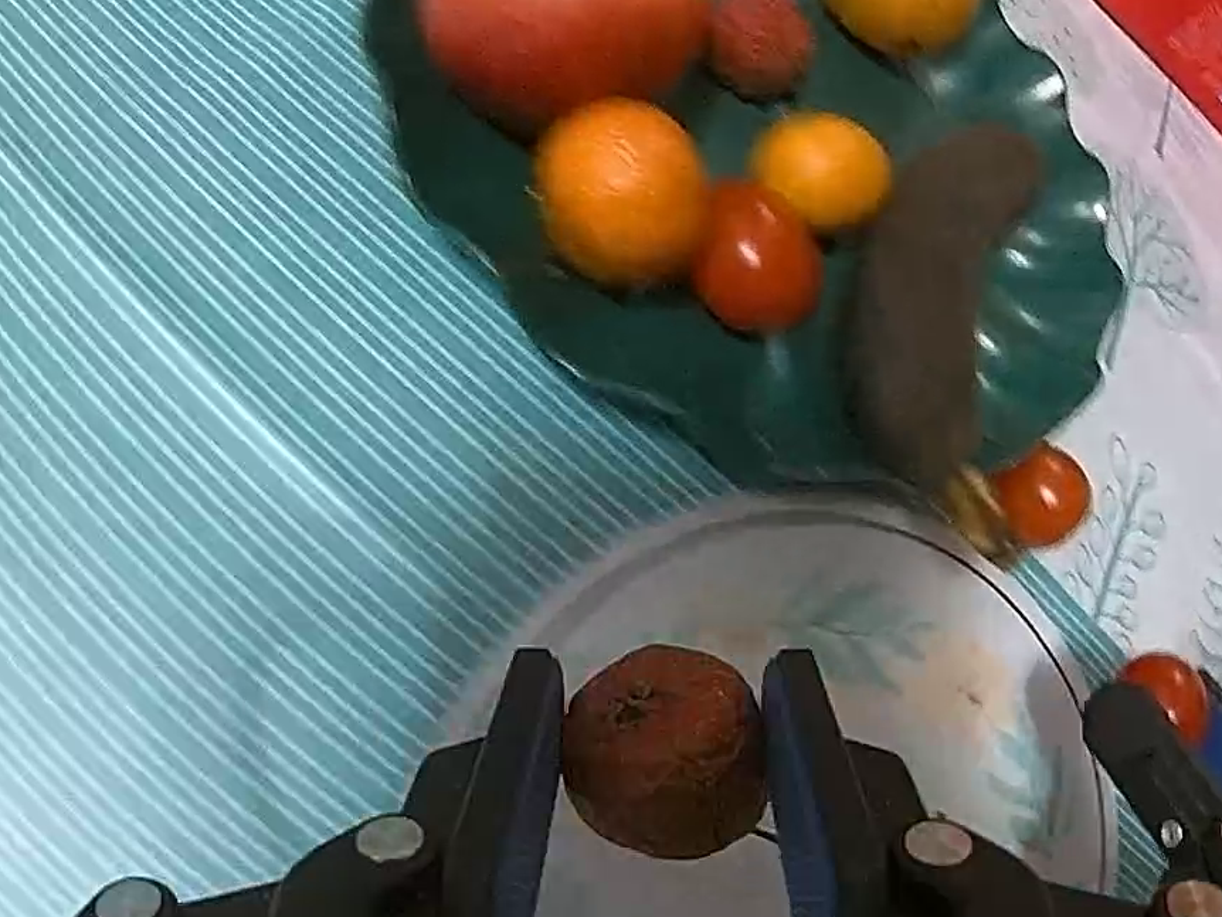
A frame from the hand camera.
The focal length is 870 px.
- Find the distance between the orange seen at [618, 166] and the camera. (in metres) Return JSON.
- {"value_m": 0.167}
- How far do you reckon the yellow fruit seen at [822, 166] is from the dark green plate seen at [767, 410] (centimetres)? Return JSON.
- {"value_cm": 6.3}
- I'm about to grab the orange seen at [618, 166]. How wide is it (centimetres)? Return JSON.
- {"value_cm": 3.5}
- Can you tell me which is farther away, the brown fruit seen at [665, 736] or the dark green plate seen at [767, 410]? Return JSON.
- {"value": "dark green plate"}
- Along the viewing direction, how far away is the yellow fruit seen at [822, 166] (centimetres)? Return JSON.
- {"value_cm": 20.2}
